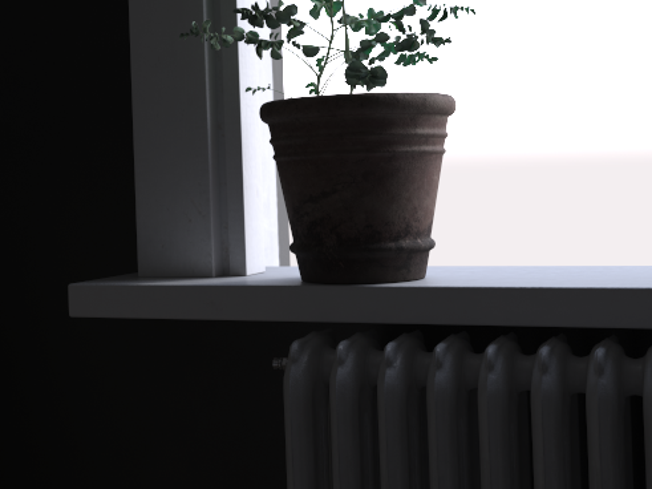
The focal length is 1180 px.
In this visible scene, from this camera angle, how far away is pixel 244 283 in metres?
2.25

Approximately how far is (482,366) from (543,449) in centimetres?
17

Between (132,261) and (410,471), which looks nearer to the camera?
(410,471)

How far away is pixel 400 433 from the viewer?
2053 mm

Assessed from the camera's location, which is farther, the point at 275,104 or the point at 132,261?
the point at 132,261

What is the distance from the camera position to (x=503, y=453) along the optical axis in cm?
199

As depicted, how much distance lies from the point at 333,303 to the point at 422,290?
17 centimetres

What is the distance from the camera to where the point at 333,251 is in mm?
2148

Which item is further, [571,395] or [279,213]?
[279,213]

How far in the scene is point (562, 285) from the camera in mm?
2052

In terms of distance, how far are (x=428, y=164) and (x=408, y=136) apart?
0.08 m

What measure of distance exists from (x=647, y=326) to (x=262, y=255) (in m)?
0.85

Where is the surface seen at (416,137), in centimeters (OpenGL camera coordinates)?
(16, 19, -213)

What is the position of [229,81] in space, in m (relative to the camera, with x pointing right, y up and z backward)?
(-0.20, 0.34, -2.41)

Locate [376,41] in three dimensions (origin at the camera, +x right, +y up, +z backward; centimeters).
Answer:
(9, 37, -215)

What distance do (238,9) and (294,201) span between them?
1.24 feet

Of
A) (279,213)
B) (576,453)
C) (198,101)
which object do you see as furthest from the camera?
(279,213)

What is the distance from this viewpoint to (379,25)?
2421mm

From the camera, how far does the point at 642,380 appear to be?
198 cm

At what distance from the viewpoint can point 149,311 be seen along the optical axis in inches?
90.4

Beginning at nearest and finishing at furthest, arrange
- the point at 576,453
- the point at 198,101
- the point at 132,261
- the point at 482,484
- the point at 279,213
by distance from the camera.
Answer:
the point at 482,484, the point at 576,453, the point at 198,101, the point at 132,261, the point at 279,213

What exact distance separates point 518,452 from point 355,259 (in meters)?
0.43

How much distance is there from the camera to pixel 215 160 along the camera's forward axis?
95.8 inches
